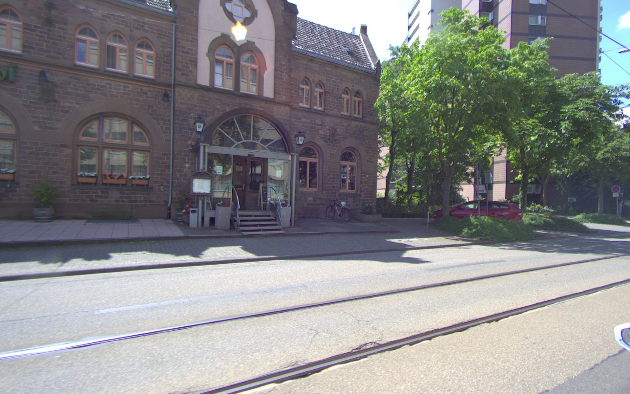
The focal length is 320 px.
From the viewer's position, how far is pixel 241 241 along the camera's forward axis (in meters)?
9.75

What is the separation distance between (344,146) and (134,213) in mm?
10506

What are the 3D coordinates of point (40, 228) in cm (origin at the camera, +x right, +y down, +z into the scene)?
(-787, 79, 917)

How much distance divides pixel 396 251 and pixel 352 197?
8221 mm

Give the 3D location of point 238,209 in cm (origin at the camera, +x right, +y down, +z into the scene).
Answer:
(-304, 39, 1237)

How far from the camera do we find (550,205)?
3999 centimetres

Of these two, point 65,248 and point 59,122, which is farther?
point 59,122

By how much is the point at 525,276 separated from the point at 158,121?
1312cm

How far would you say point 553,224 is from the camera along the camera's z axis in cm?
1928

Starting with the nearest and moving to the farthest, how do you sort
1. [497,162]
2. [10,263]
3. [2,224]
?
1. [10,263]
2. [2,224]
3. [497,162]

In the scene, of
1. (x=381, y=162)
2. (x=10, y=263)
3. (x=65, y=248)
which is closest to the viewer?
(x=10, y=263)

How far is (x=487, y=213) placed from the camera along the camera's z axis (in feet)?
57.6

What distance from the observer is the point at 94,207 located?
11.9m

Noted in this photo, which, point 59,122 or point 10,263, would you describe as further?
point 59,122

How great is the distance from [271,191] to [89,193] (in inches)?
262

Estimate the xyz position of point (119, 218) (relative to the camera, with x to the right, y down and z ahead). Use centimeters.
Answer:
(-714, 67, 1164)

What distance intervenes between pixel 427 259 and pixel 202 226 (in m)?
7.46

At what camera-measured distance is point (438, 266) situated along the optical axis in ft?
24.0

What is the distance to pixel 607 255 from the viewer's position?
933 cm

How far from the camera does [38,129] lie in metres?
11.1

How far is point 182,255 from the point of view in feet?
25.8

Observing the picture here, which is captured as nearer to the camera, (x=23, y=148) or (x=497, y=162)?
(x=23, y=148)

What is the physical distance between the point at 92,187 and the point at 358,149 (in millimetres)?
12471
